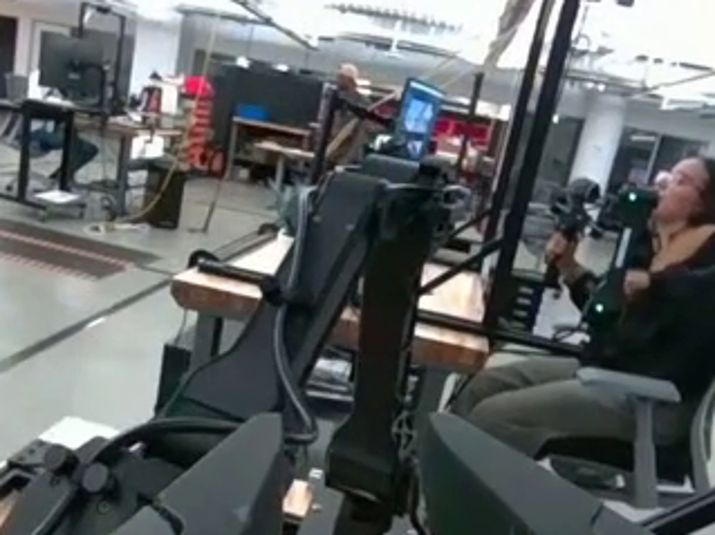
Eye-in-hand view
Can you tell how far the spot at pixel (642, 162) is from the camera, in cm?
It's roughly 522.9 cm from the lens.
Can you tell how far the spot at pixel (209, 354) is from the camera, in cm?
It's roughly 189.8 cm from the lens.
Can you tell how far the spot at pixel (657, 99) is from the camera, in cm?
It's roughly 512.0 cm from the lens.
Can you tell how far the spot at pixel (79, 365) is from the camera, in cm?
It's roughly 318.4 cm from the lens.
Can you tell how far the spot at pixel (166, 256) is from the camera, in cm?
It's roughly 519.3 cm from the lens.
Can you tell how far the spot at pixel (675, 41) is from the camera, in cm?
It's roughly 491.9 cm from the lens.
